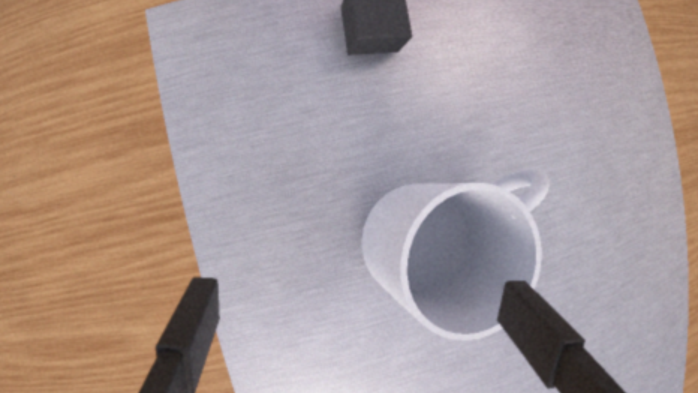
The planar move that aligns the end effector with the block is 23 millimetres to the right and 105 millimetres up.
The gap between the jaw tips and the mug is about 170 millimetres.
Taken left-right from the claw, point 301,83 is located 20 millimetres to the left.
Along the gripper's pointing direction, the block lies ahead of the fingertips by 142 millimetres.
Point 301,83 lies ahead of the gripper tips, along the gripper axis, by 166 millimetres.
